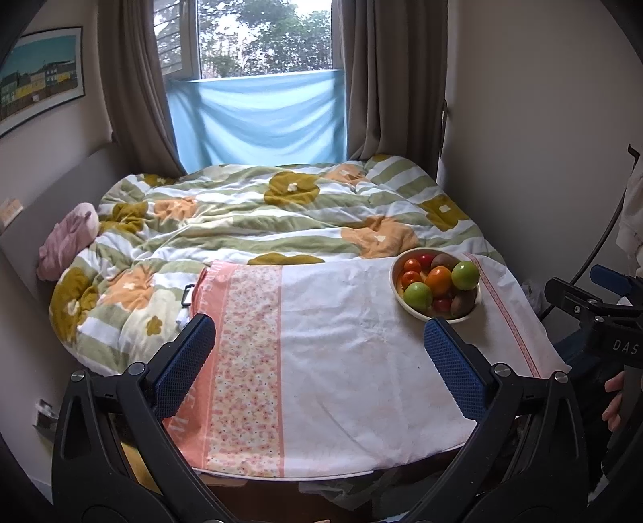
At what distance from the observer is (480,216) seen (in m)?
1.111

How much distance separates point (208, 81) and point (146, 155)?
2.032ft

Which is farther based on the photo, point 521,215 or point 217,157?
point 217,157

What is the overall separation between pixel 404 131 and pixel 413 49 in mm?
527

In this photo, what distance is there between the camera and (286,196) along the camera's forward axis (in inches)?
42.06

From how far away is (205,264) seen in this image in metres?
0.815

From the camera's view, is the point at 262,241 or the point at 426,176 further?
the point at 426,176

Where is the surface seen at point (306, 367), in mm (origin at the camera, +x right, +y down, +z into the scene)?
(-22, 189, 353)

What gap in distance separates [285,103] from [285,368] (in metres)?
1.486

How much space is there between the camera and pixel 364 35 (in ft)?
3.003

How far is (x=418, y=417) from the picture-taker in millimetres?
275

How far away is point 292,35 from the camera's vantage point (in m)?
1.096

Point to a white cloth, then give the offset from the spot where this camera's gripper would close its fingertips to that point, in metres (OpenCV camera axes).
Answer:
(354, 354), offset (0.055, 0.140, 0.238)

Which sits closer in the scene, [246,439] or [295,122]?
[246,439]

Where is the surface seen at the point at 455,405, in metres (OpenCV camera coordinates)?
(0.208, 0.245, 0.278)

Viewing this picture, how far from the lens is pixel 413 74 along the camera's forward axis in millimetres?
1095

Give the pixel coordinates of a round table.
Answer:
(321, 474)

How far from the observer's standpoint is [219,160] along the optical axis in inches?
59.52

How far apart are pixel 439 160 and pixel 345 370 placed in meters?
1.501
